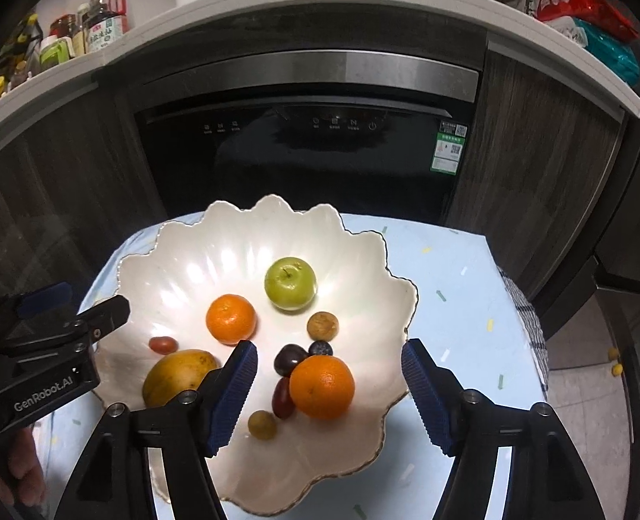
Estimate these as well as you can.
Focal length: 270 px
Query: How far does the point at column 536, row 345 lie from the point of view of this shot?
Result: 0.210 m.
Query: What's the range from the camera to the point at column 424, row 453?
Result: 0.157 m.
Query: Using depth, how far is the point at column 335, row 48 from the point at column 337, row 102?
Result: 0.083 m.
Query: How far does the point at column 103, row 292 lie from the point of view of this shot?
Result: 0.269 m.
Query: Camera-wise, the point at column 340, row 256 or the point at column 337, row 102, which is closer?
Result: The point at column 340, row 256.
Query: Can you tell how much farther the camera is from the point at column 251, row 169 than from the point at column 335, row 48?
Result: 0.166 m.
Query: Give me the direct distance from the point at column 424, row 453 to the point at column 251, row 169.
Result: 0.464 m.
